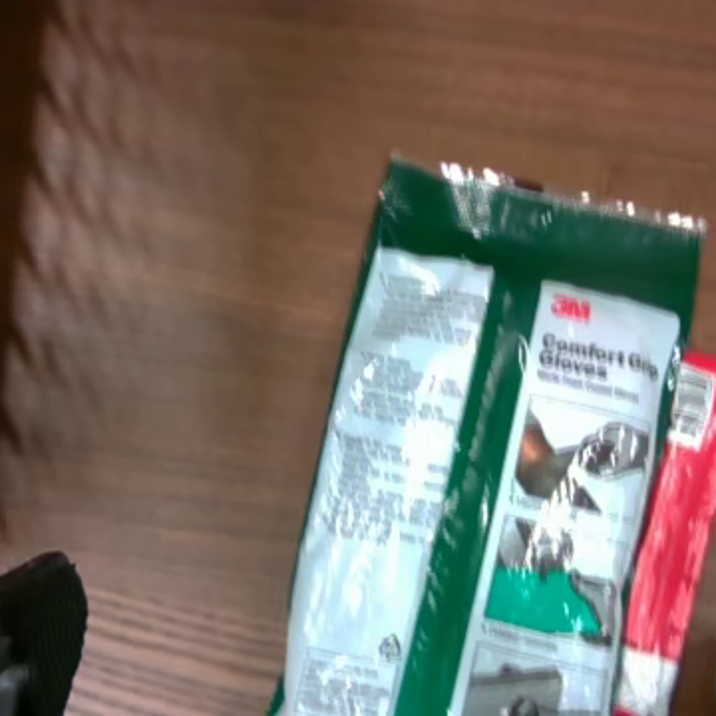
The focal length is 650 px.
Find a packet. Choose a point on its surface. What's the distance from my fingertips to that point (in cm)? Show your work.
Where the fingertips would meet: pixel (415, 588), depth ≈ 9.5 cm
Packet: pixel (502, 410), depth ≈ 25.4 cm
Ahead = object depth - fingertip depth = 25.4 - 9.5 = 15.9 cm
Right of the fingertips ≈ 3.3 cm
Down from the fingertips ≈ -1.4 cm
Total distance = √(ahead² + right² + down²) = √(15.9² + 3.3² + (-1.4)²) = 16.3 cm
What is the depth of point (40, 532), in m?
0.262
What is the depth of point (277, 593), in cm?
26.1
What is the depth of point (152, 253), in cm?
27.7
